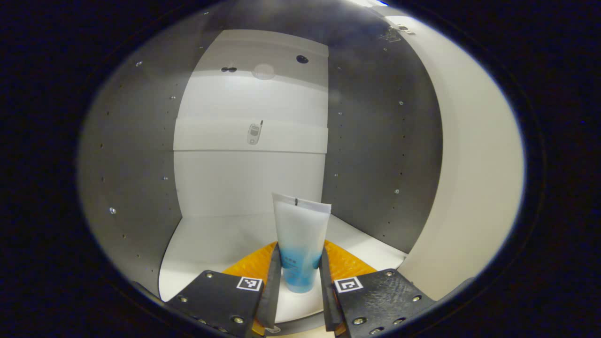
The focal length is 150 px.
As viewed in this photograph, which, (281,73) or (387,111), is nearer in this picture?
(387,111)

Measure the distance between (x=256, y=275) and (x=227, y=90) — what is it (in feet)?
1.133

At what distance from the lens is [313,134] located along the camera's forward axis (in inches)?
13.70

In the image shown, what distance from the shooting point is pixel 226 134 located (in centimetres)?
26.2

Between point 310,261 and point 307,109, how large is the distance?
344 mm

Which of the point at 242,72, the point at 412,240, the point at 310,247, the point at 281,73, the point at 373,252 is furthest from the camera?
the point at 281,73

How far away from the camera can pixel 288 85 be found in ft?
1.000

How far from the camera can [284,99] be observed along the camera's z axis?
1.002 ft

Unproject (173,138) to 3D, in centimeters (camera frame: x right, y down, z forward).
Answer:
(-24.7, -7.3, 20.8)

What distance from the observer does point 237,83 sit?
0.830 ft

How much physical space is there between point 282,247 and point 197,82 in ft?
1.209

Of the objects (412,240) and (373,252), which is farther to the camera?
(373,252)

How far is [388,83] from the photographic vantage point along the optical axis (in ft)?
0.621

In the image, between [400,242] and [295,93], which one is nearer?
[400,242]

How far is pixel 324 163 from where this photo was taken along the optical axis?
1.224 feet

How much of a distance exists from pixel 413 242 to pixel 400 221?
1.96 inches

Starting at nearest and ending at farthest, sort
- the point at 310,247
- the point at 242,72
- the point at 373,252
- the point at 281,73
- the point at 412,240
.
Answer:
1. the point at 310,247
2. the point at 412,240
3. the point at 373,252
4. the point at 242,72
5. the point at 281,73

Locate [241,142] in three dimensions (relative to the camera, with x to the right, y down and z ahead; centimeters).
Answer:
(-11.6, -6.5, 27.9)

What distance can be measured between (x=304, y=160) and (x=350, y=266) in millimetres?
286

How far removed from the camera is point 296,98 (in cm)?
31.7

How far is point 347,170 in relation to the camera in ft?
1.002

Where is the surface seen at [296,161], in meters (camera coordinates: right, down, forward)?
(-0.007, -0.026, 0.339)

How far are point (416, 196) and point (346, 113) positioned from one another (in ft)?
0.789
